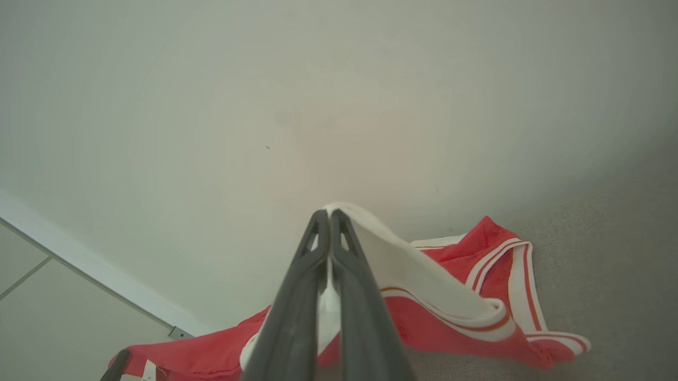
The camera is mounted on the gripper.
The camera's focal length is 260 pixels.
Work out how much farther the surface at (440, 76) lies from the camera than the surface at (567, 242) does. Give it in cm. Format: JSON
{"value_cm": 10.1}
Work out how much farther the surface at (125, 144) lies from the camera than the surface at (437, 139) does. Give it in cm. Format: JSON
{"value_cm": 13.7}
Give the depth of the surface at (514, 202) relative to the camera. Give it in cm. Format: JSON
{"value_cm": 39.0}
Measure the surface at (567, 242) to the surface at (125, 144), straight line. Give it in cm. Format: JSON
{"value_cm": 68.8}
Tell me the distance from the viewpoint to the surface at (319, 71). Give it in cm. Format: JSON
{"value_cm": 34.5}
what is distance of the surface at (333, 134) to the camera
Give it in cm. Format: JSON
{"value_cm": 39.5}
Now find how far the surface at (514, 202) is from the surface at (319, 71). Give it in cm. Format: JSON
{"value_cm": 34.3}
